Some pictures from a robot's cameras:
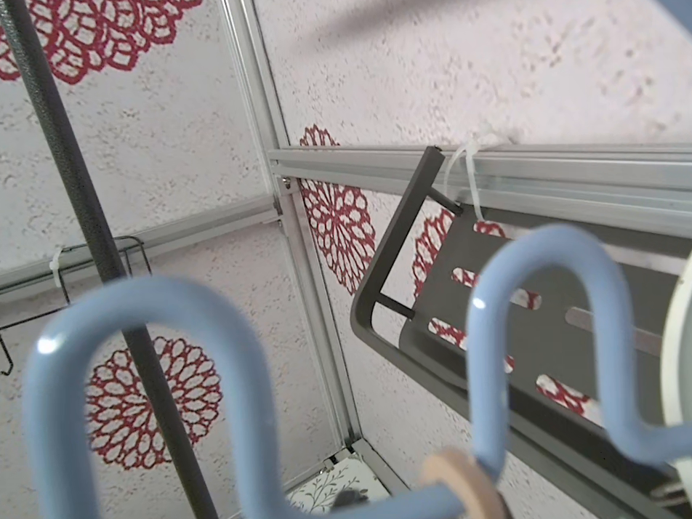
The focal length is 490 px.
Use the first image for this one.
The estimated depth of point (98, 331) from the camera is 7 cm.
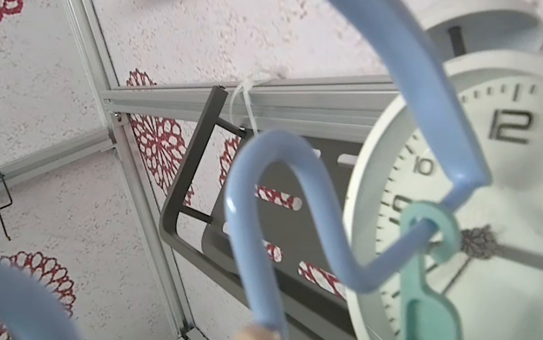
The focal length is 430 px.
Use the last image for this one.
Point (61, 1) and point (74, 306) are 48 cm apart.
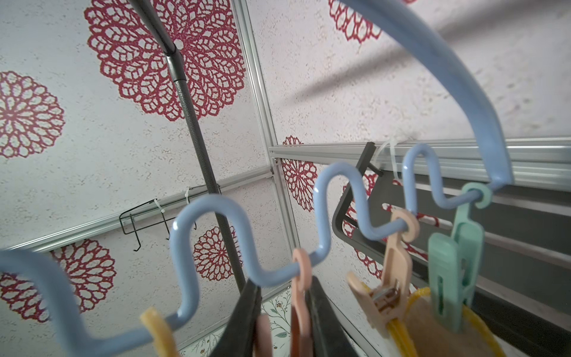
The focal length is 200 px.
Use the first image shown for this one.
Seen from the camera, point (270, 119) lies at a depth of 68 cm.
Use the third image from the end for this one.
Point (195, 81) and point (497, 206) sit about 51 cm from each other.
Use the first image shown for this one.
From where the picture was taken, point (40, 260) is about 62 cm away.
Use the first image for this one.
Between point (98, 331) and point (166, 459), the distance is 74 cm.
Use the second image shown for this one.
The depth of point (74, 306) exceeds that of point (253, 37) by 38 cm.
